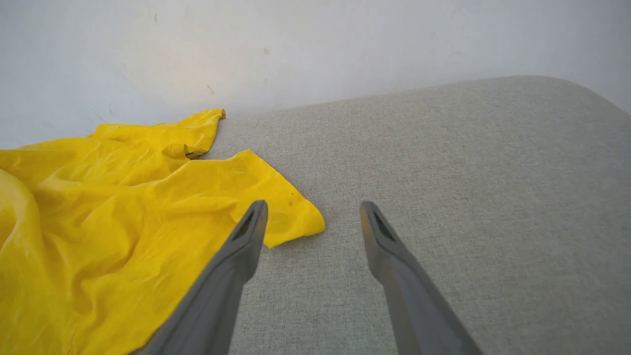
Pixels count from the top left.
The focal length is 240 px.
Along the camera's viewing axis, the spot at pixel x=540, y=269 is 14.5 cm out.
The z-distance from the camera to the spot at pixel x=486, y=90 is 30.1 cm.
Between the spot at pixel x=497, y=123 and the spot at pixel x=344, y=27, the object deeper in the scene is the spot at pixel x=344, y=27.
